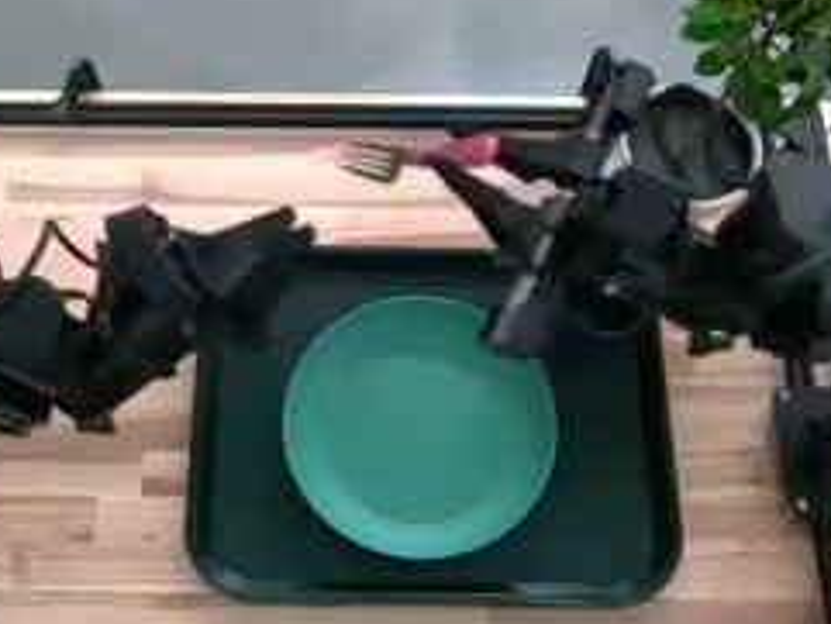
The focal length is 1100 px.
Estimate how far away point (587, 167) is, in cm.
61.5
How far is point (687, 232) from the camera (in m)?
0.62
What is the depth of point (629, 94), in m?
0.61
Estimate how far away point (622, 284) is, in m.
0.56
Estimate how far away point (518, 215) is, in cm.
61.1
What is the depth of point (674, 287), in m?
0.62
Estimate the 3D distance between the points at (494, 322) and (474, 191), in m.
0.08
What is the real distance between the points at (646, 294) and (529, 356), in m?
0.07
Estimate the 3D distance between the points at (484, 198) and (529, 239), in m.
0.04
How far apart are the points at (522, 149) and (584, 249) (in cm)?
6.6
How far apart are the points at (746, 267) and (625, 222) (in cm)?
8.1
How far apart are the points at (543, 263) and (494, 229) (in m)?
0.04
